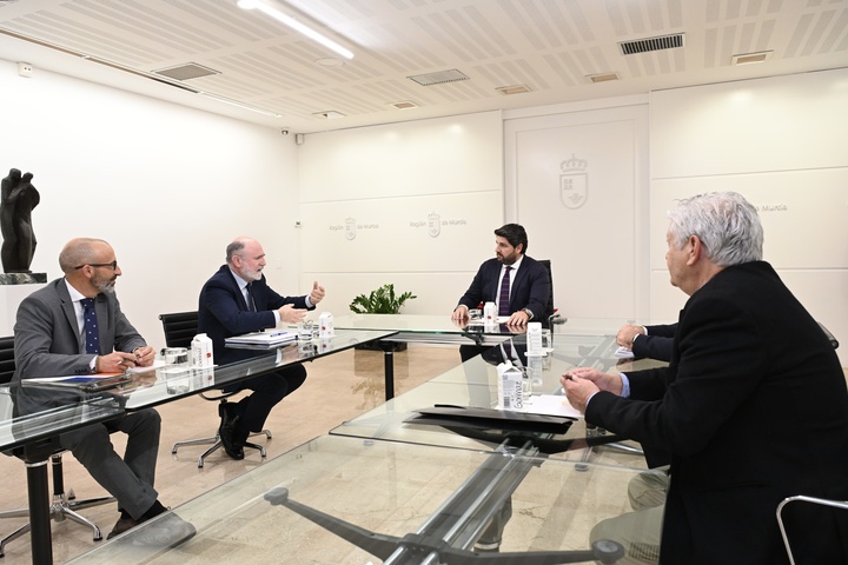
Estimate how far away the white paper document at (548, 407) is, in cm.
185.1
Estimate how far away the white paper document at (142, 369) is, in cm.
272.3
